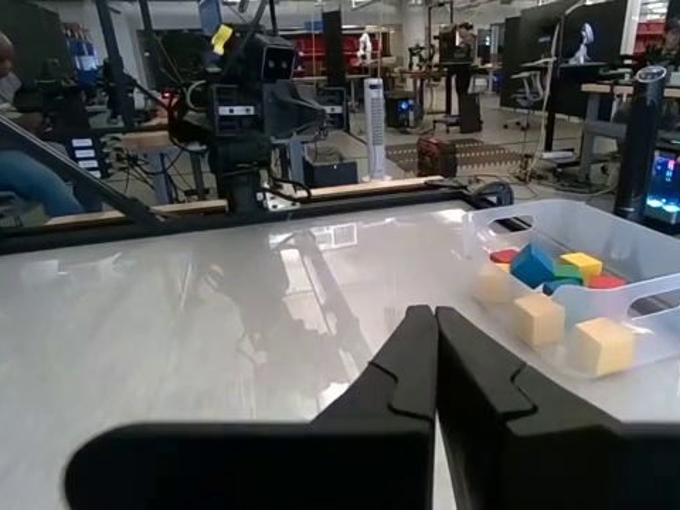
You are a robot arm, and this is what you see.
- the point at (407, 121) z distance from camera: 14.1 feet.
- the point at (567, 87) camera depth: 11.9 feet.
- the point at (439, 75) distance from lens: 13.7 feet.
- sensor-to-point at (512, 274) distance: 1.4 feet.
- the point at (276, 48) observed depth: 1.8 feet.
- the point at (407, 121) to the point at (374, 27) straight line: 2.8 feet.
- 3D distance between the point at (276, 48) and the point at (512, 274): 1.2 feet.
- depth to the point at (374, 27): 13.0 feet.
